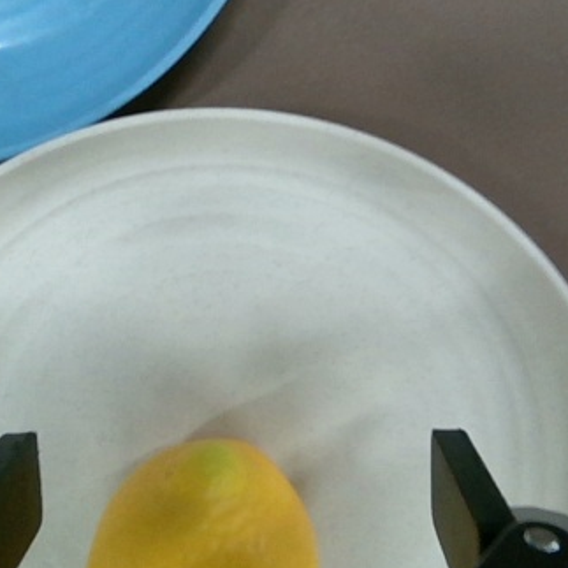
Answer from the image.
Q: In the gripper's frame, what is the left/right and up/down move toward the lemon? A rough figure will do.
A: left 7 mm / down 19 mm
